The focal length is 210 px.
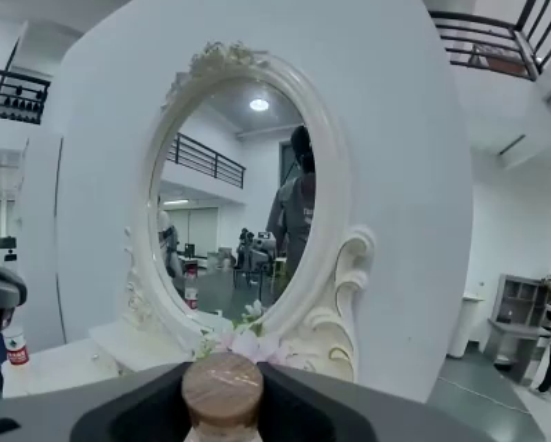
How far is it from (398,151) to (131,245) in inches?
25.57

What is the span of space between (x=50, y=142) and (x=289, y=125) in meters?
1.797

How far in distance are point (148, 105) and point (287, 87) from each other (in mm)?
462

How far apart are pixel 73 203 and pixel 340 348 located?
1.348m

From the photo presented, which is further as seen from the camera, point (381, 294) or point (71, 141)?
point (71, 141)

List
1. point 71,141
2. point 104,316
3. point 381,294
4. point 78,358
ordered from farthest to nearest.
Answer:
point 71,141, point 104,316, point 78,358, point 381,294

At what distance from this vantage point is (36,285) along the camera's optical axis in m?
0.830

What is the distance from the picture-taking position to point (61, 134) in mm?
1080

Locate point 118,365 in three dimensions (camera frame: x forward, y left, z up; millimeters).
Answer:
(343, 384, -350)

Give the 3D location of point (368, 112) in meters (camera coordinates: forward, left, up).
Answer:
(0.332, -0.151, 0.176)

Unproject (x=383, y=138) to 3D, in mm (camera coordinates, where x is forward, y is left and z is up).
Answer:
(323, -168, 130)

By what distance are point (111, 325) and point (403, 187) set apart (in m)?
0.816

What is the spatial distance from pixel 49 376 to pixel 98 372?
14.8 centimetres

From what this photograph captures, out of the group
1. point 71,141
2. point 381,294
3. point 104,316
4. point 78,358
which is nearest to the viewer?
point 381,294

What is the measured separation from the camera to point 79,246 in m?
0.757

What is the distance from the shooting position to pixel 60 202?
0.994 m

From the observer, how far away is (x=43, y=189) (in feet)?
3.150

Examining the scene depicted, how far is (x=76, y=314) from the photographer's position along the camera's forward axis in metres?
0.777

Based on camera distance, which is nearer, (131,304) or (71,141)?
(131,304)

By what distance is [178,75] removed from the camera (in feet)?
1.481

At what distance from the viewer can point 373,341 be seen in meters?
0.289

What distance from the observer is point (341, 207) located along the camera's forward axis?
312 millimetres

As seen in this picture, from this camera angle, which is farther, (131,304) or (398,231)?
(131,304)
